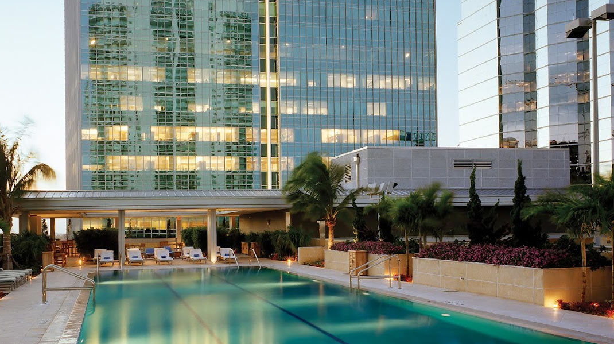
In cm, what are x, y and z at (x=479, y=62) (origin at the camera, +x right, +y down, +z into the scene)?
(1859, -1175, 6533)

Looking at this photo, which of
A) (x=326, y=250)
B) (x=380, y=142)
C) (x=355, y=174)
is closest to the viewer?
(x=326, y=250)

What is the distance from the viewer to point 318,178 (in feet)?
82.3

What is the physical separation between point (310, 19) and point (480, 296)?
2475 inches

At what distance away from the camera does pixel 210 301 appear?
611 inches

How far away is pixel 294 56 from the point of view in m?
72.4

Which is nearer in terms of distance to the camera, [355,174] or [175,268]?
[175,268]

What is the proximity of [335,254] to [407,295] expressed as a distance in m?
8.67

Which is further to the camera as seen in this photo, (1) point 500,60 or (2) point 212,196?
(1) point 500,60

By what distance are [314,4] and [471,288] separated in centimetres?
6302

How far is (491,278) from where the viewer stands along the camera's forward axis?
14.1m

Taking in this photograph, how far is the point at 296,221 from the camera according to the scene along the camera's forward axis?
31313mm

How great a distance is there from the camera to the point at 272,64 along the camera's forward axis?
2854 inches

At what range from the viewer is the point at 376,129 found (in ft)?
243

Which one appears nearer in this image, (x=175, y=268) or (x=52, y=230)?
(x=175, y=268)

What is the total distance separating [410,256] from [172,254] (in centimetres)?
1556

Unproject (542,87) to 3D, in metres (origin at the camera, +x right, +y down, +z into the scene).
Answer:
(22.70, -8.12, 58.37)

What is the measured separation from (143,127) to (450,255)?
57325 millimetres

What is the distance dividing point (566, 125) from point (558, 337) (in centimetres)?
5144

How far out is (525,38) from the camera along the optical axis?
60474mm

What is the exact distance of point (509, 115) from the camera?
201ft

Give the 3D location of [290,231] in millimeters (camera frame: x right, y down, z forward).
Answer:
(-766, 2773, 28326)

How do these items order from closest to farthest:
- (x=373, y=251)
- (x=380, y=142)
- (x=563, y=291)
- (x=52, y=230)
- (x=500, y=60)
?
(x=563, y=291)
(x=373, y=251)
(x=52, y=230)
(x=500, y=60)
(x=380, y=142)
